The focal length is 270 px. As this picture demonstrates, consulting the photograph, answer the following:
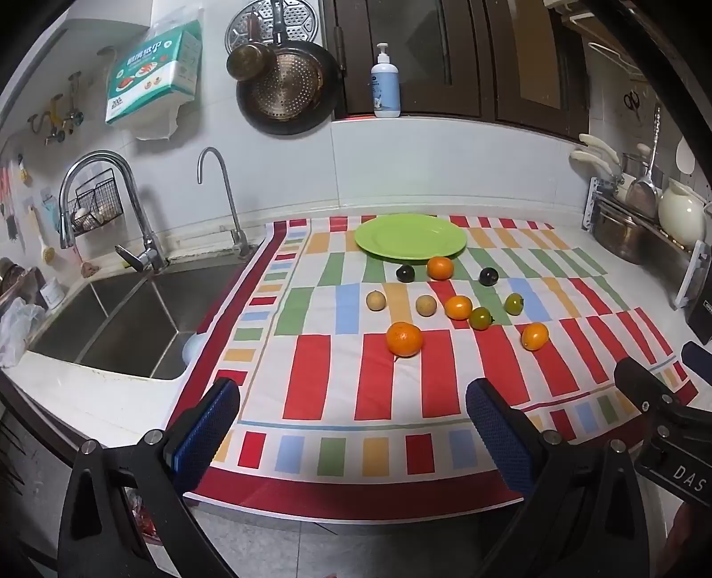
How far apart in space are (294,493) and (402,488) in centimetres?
8.7

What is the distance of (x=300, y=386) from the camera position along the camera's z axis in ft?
0.888

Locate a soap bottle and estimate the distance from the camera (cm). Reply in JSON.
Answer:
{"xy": [385, 85], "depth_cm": 44.4}

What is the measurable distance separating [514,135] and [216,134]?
708mm

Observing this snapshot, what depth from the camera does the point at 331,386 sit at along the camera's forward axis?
26.8 centimetres

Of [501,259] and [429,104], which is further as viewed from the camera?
[429,104]

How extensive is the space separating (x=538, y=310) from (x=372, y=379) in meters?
0.261

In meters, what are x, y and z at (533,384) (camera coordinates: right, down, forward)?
(0.191, 0.088, 0.234)

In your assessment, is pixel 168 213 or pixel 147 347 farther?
pixel 168 213

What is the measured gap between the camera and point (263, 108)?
43.7 centimetres

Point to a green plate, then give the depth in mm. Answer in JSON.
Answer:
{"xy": [410, 236], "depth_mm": 536}

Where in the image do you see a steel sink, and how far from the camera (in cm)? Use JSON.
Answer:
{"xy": [125, 320], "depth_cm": 48.7}

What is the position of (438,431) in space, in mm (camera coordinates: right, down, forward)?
(76, 115, 215)

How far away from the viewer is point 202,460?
0.067 meters

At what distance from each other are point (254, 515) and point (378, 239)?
1.605 feet

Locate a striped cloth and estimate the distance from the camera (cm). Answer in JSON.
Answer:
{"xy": [401, 391], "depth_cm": 25.5}

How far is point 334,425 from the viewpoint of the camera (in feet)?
0.760

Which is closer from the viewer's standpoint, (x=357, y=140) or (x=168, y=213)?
(x=357, y=140)

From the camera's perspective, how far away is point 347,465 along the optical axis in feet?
0.651

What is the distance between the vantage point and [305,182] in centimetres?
57.9

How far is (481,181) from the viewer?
0.561m
